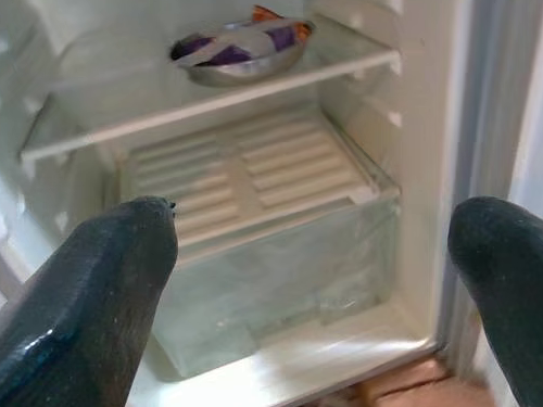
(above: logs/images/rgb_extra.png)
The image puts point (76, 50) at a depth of 56.1 cm.
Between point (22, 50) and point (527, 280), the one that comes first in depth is point (527, 280).
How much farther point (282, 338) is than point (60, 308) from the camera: 61.1 cm.
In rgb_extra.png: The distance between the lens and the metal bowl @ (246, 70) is 43.5 cm.
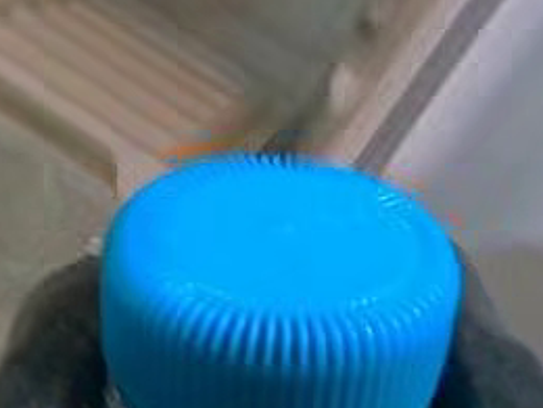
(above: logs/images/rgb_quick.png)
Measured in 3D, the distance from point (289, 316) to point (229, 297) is 0.5 cm.
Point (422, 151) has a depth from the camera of 24.2 cm.
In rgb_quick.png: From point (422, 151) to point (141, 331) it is 18.6 cm.
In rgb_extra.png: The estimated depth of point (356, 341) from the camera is 65.4 cm.
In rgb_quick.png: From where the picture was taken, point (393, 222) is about 7.5 cm away.
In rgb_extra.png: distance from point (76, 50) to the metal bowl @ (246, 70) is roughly 26.1 cm
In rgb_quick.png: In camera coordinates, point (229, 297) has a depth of 6.3 cm.
